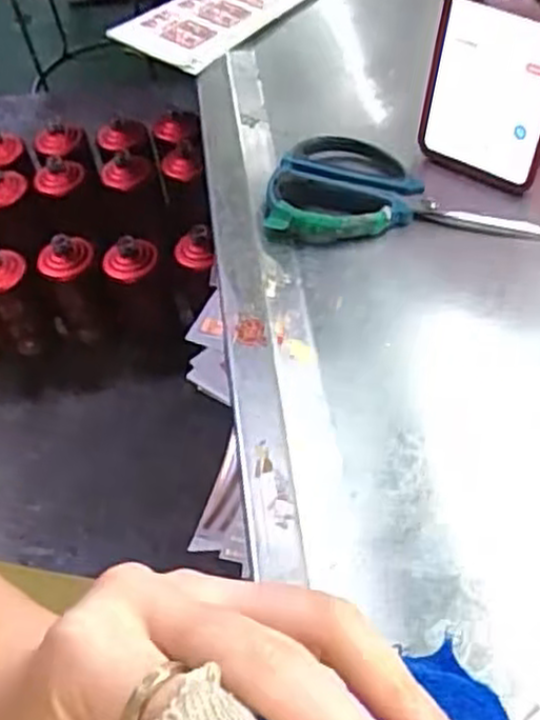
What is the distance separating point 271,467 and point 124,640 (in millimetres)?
173

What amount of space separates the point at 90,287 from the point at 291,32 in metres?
0.643

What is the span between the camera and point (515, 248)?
0.458 metres

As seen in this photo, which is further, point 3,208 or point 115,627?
point 3,208

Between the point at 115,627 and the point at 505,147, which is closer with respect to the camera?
the point at 115,627

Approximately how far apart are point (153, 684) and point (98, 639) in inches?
0.78

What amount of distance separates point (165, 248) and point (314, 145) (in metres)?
0.684

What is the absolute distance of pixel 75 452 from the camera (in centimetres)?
119.9

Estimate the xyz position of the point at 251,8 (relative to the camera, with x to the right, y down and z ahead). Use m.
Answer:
(-0.013, -0.275, 0.646)

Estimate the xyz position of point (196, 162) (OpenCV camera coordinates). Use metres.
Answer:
(-0.108, -0.295, 1.229)

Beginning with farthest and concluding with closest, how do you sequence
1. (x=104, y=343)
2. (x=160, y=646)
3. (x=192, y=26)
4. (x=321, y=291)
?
(x=104, y=343), (x=192, y=26), (x=321, y=291), (x=160, y=646)

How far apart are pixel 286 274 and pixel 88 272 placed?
776mm

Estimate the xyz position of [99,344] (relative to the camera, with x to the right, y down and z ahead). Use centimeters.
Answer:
(-25.2, -2.0, 121.0)

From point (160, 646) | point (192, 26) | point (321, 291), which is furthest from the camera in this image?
point (192, 26)

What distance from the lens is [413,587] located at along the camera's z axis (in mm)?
322

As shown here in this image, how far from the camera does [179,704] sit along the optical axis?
170 millimetres

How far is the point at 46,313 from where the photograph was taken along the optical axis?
1201mm

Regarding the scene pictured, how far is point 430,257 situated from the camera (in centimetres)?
46.0

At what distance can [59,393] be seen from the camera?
1215mm

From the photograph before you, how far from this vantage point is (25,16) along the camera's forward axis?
2010mm

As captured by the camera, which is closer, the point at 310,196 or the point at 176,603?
the point at 176,603

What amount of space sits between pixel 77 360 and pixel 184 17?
67.7 centimetres

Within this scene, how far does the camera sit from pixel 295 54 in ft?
2.091
